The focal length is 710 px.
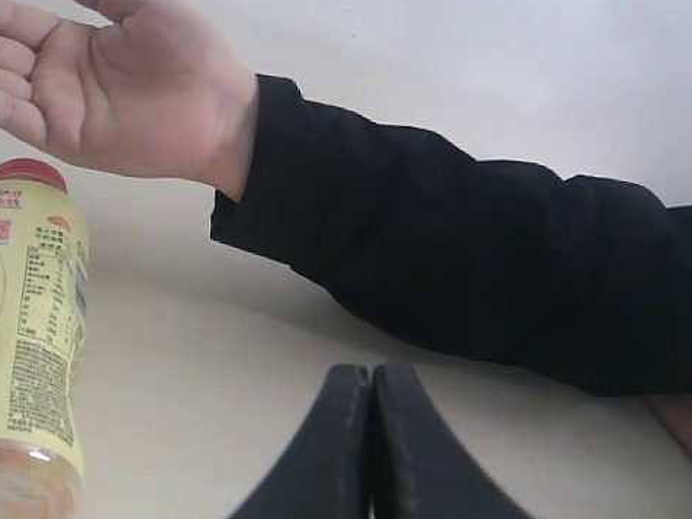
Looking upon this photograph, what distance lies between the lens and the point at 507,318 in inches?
15.64

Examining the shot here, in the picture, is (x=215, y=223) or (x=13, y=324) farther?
(x=215, y=223)

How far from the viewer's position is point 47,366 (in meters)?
0.274

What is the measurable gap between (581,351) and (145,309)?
24.6 cm

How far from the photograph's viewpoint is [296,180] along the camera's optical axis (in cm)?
34.9

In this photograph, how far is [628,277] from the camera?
394mm

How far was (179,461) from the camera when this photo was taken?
329mm

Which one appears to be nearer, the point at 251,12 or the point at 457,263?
the point at 457,263

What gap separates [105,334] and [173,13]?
0.164m

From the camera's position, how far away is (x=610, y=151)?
70.2 centimetres

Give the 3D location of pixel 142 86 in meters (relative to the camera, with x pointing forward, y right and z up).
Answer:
(0.328, -0.093, 0.080)

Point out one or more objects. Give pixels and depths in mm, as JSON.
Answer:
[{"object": "black sleeve", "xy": [482, 260], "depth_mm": 381}]

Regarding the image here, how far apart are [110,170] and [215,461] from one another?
144 millimetres

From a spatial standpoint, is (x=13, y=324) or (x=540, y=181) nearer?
(x=13, y=324)

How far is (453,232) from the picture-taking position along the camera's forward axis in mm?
374

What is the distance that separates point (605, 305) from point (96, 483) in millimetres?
272

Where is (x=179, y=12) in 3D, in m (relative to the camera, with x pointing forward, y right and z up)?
(0.320, -0.075, 0.112)

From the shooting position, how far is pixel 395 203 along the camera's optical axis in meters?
0.365
